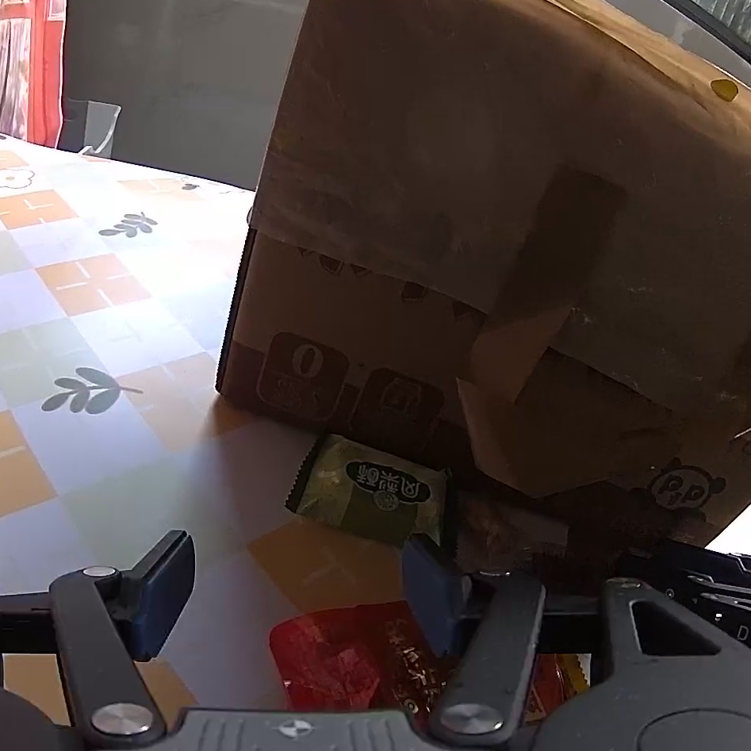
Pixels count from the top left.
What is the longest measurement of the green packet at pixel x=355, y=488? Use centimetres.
Approx. 6.5 cm
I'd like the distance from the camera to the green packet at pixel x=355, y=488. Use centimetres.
Approx. 25.2 cm
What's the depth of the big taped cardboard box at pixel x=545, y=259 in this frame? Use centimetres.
Approx. 20.1 cm
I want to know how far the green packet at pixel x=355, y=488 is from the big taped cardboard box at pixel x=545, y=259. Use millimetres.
Approx. 122 mm
